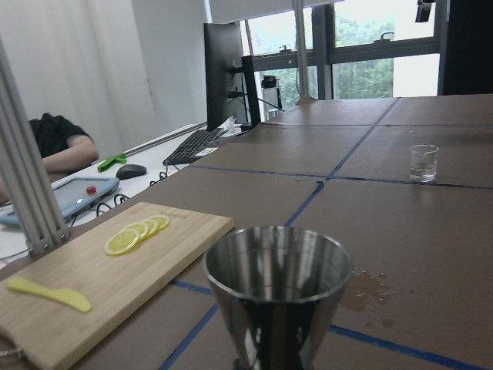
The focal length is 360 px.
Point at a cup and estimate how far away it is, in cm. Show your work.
Pixel: (424, 154)
Opposite edges: (424, 145), (424, 182)
Size in the image = 182 − 145 = 37 px
Physical size ≈ 7.2 cm
Distance = focal length × physical size / size in the image = 360 × 7.2 / 37 = 70.1 cm
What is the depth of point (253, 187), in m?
0.77
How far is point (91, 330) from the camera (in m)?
0.41
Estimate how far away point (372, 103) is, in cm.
133.0
